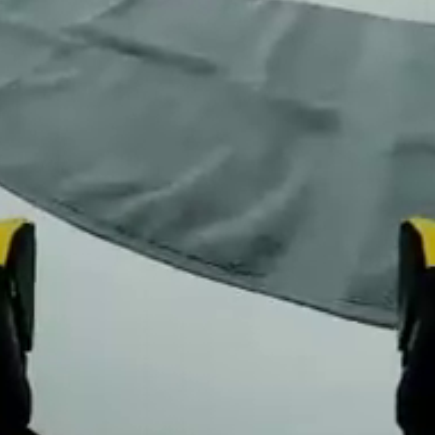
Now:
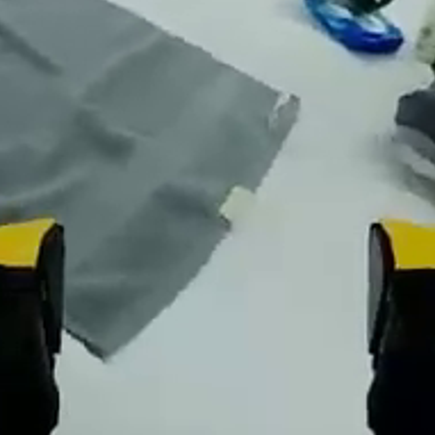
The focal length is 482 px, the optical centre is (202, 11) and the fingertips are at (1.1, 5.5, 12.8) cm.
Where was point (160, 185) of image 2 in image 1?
[389, 142]
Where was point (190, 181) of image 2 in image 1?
[410, 128]
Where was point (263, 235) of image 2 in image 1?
out of view
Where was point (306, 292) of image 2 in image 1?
out of view
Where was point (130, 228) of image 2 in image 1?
[387, 194]
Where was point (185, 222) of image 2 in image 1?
[431, 167]
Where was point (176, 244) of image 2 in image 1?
out of view
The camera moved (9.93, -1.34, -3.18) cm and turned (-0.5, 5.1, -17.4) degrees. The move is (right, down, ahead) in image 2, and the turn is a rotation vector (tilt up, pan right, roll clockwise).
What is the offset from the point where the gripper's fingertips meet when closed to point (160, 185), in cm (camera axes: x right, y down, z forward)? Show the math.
Same point in image 1: (389, 142)
Lens distortion: too large to triangulate
Depth by eye ~ 34.9 cm
Right of the camera ~ -3.2 cm
Down from the camera ~ 13.3 cm
From the fingertips = (right, down, depth) - fingertips = (-3.2, 13.3, 34.9) - (1.1, 5.5, 12.8) = (-4.3, 7.8, 22.1) cm
Is that point where the fingertips would close? no
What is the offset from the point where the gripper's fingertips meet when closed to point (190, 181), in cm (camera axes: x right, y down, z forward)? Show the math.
Same point in image 1: (410, 128)
Lens distortion: too large to triangulate
Depth by eye ~ 36.2 cm
Right of the camera ~ -1.0 cm
Down from the camera ~ 13.3 cm
From the fingertips = (right, down, depth) - fingertips = (-1.0, 13.3, 36.2) - (1.1, 5.5, 12.8) = (-2.1, 7.8, 23.4) cm
Is that point where the fingertips would close? no
